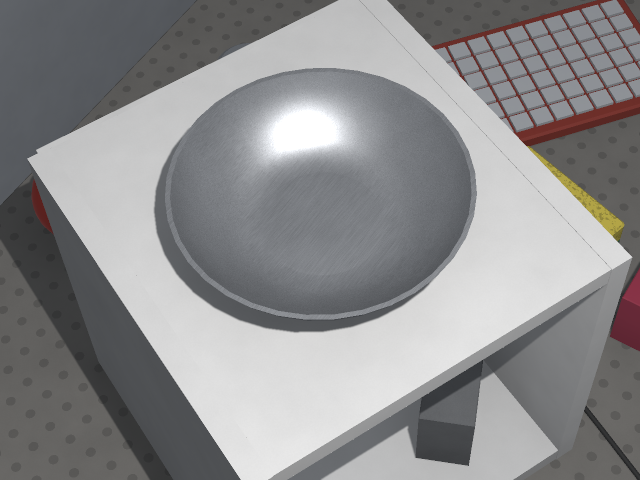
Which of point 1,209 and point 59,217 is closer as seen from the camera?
point 59,217

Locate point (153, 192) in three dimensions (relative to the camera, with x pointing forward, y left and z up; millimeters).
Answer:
(790, 101, 29)

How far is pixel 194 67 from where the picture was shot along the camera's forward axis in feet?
3.918

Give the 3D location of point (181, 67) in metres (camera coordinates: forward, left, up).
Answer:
(1.194, 0.128, 0.159)

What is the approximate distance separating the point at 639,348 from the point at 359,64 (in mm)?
344

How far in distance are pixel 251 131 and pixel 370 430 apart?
0.286 metres

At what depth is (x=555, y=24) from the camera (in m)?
1.189

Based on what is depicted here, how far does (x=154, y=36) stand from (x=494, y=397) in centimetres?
72.2

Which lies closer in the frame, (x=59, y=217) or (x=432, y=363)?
(x=432, y=363)

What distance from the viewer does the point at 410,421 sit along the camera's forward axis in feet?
3.186

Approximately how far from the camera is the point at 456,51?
3.850ft

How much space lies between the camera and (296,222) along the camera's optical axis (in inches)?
30.30

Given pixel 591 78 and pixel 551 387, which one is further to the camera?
pixel 591 78

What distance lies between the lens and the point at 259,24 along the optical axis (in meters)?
1.222

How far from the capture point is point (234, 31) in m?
1.218

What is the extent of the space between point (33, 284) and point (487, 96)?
16.68 inches

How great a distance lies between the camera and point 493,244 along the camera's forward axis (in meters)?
0.762
